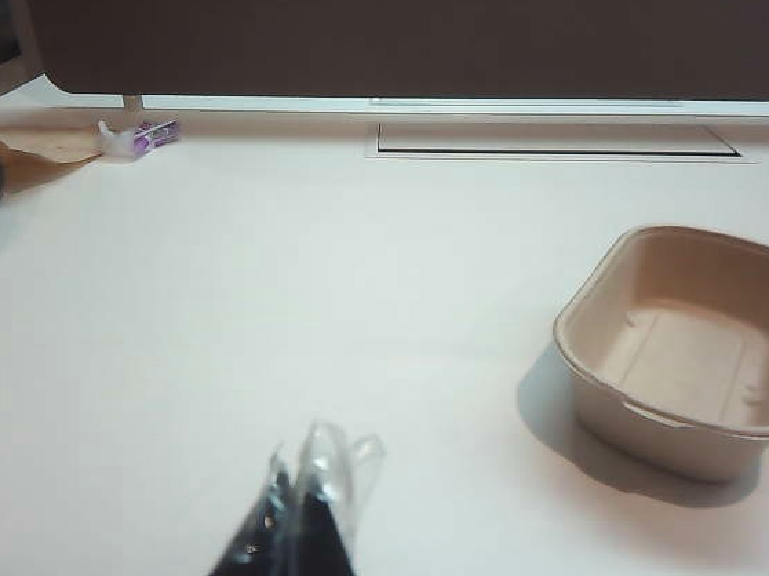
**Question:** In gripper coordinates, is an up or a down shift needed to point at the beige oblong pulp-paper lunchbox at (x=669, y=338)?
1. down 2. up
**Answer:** 1. down

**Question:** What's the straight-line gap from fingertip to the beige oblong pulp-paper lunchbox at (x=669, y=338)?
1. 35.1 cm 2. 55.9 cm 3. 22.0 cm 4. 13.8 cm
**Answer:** 1. 35.1 cm

